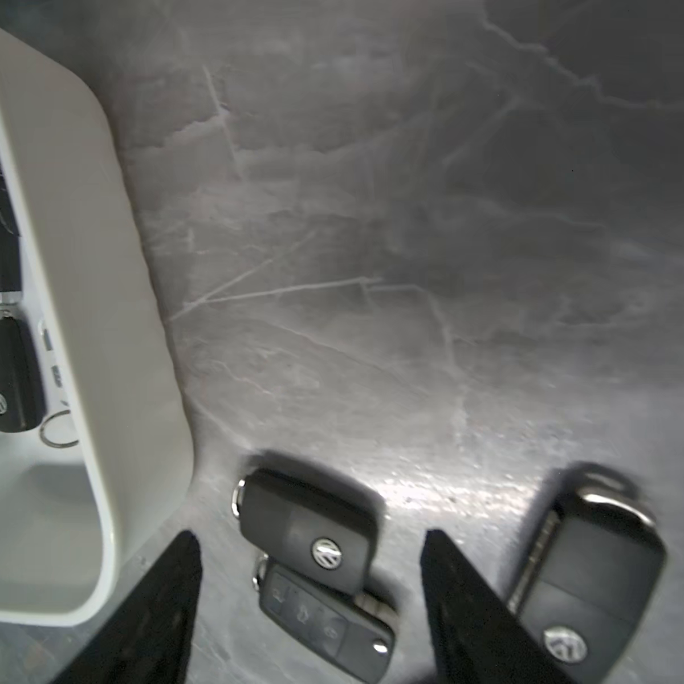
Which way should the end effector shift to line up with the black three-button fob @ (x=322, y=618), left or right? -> right
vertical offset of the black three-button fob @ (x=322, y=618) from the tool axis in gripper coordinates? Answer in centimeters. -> 9.0 cm down
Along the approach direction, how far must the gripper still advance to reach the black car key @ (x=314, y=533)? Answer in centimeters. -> 4.8 cm
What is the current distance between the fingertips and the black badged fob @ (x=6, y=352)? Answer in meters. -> 0.215 m
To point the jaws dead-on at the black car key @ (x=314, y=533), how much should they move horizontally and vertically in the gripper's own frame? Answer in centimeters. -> 0.7 cm right, then 5.5 cm down
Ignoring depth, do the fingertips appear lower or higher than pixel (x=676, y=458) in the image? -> lower
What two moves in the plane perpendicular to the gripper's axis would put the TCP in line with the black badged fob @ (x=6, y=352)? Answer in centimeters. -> 16.9 cm left, then 2.0 cm down
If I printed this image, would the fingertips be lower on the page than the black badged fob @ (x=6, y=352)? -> yes
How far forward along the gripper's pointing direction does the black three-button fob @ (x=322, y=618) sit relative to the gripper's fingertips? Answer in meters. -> 0.035 m
